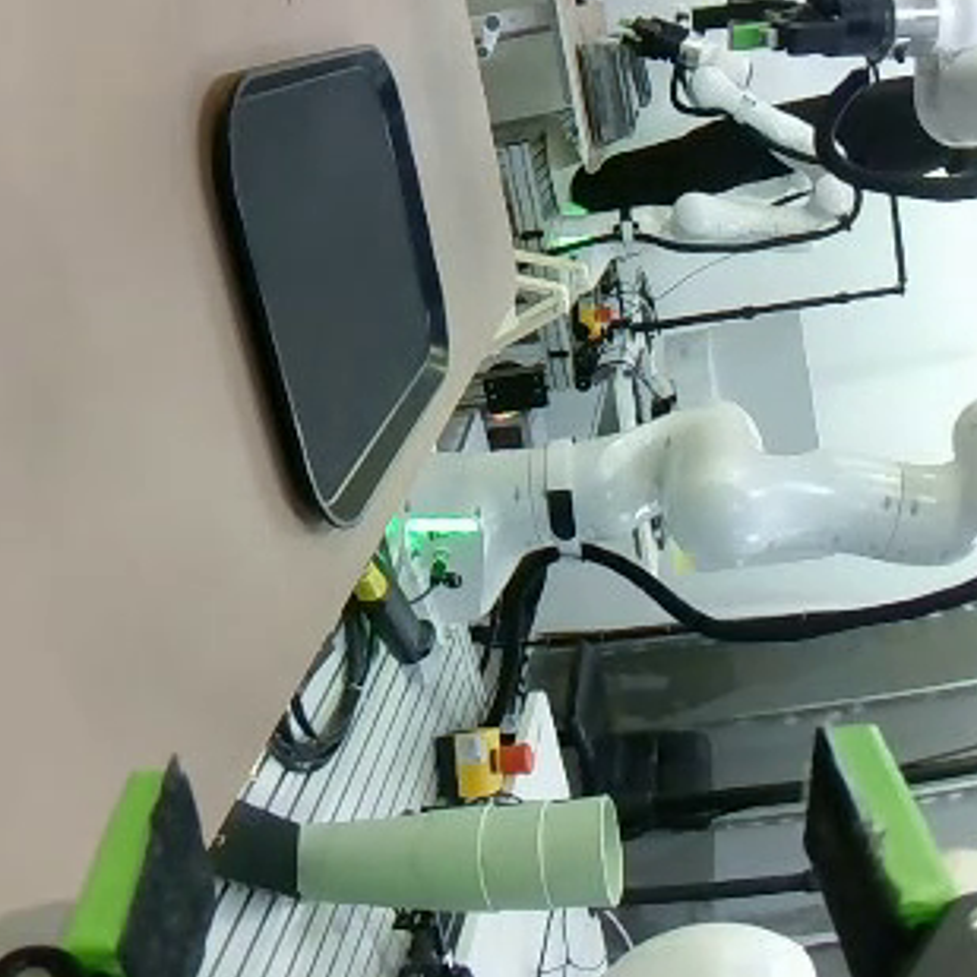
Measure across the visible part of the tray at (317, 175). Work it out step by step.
Actual size ≈ 27.1 cm
Opposite edges: (291, 65), (382, 475)
Apparent size = √((382 − 291)² + (475 − 65)²) = 420 px
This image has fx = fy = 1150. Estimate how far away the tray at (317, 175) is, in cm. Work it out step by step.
Distance = focal length × actual size ÷ apparent size = 1150 × 27.1 ÷ 420 = 74.2 cm
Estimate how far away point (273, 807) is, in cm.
85.3
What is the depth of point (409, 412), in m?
0.835
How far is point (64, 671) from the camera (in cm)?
37.2
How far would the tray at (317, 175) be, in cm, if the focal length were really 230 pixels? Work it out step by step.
Distance = focal length × actual size ÷ apparent size = 230 × 27.1 ÷ 420 = 14.8 cm
